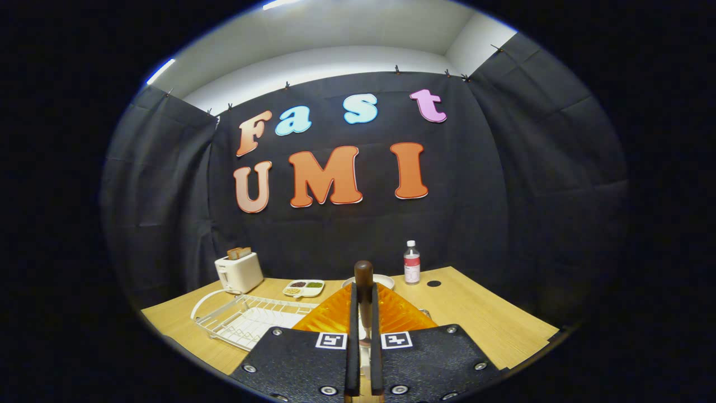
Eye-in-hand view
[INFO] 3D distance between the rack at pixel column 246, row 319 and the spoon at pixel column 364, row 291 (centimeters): 49.1
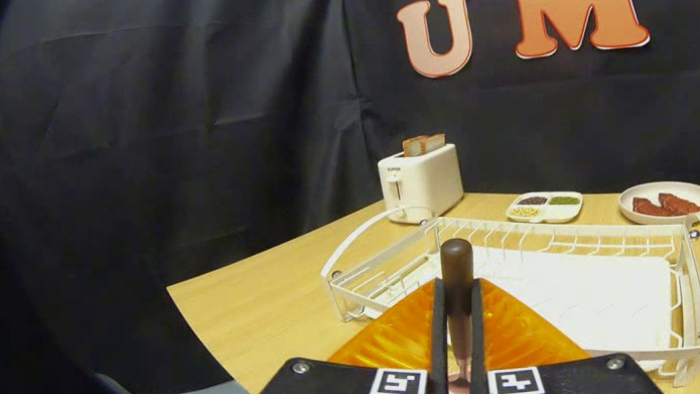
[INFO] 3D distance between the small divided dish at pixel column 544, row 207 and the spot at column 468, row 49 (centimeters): 54.0
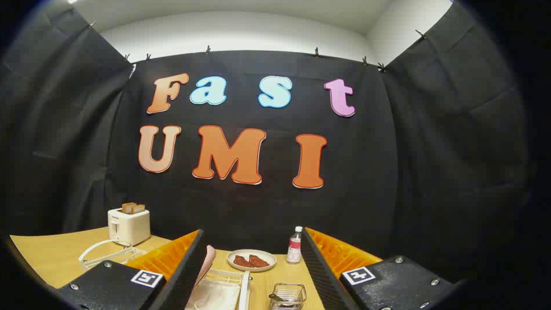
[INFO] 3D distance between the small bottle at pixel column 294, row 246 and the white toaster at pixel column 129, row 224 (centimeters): 62.7
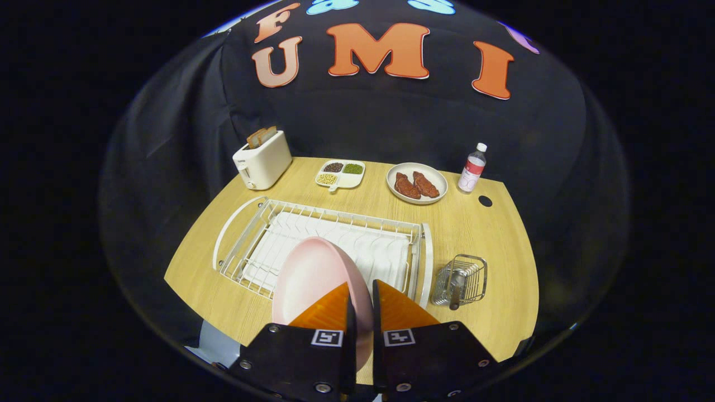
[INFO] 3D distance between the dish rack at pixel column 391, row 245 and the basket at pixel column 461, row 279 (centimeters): 17.4
